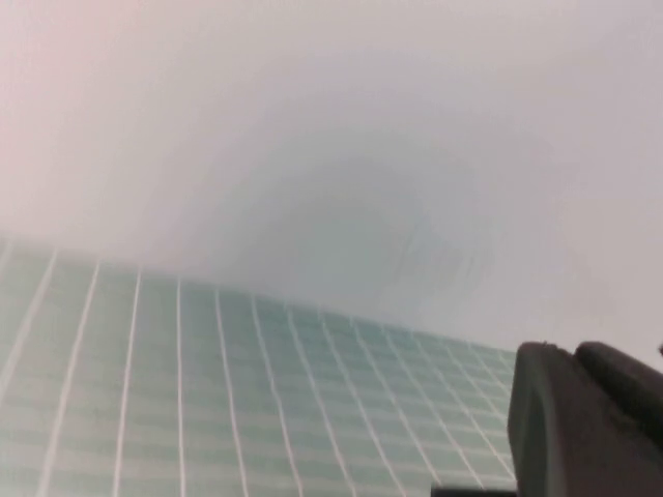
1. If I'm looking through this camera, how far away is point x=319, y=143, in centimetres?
74.8 cm
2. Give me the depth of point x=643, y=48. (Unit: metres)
0.792 m
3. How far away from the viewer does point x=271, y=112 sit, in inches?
28.3 in
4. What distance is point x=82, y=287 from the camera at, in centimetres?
69.0 cm
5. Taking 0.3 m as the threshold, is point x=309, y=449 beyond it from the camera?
yes
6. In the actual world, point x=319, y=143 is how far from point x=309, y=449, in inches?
14.3 in
